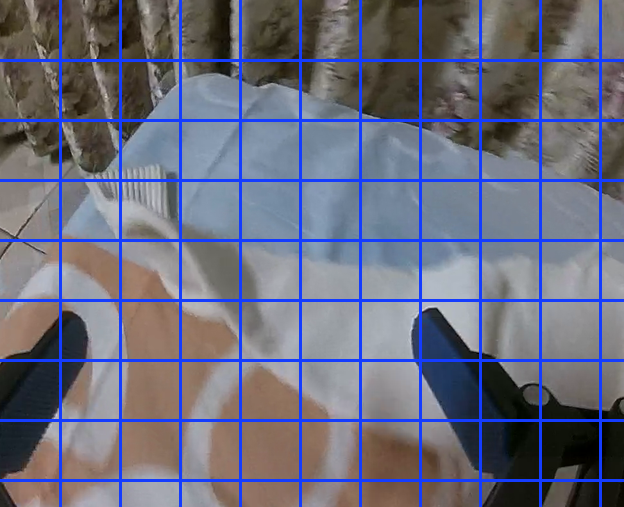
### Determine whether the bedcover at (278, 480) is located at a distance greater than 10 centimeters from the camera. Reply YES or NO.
YES

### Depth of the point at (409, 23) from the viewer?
54.4 centimeters

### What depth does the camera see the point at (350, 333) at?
26.3 centimeters

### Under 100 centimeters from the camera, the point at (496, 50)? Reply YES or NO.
YES

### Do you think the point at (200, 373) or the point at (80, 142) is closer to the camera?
the point at (200, 373)

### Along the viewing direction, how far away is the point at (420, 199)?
33.7 centimeters

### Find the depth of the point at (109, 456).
18.7 centimeters

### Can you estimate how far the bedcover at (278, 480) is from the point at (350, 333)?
10.7 centimeters

